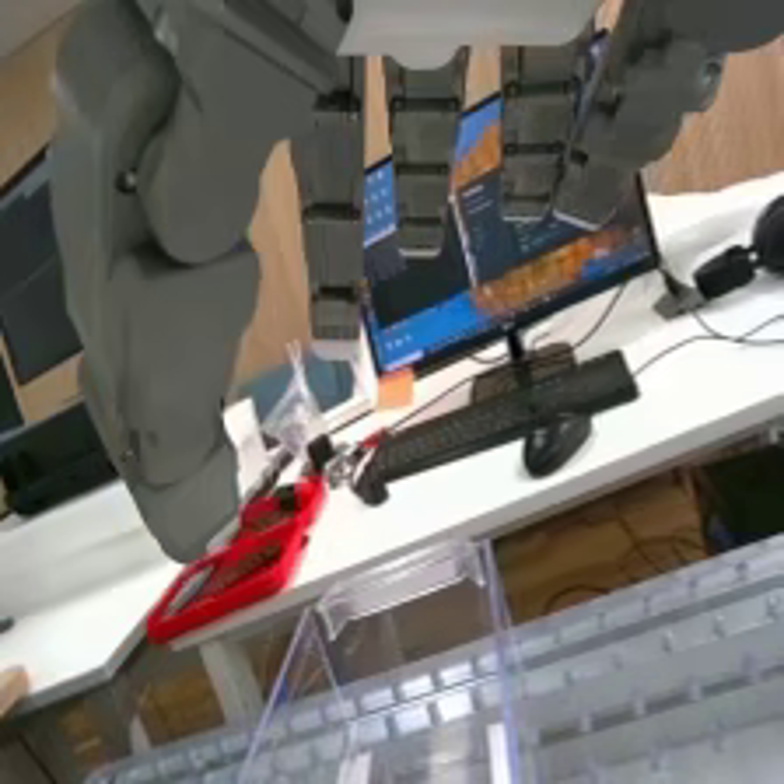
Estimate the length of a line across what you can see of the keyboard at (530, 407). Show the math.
Actual size ≈ 41.9 cm
Opposite edges: (377, 459), (629, 375)
Size in pixels = √((629 - 377)² + (459 - 375)²) = 266 px
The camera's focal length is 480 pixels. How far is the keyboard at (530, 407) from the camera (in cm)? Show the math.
Depth = focal length · actual size / size in pixels = 480 · 41.9 / 266 = 75.6 cm
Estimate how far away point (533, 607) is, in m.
1.652
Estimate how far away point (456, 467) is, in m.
0.724
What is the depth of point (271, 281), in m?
2.734
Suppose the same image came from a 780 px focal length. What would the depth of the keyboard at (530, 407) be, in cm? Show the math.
Depth = focal length · actual size / size in pixels = 780 · 41.9 / 266 = 122.9 cm
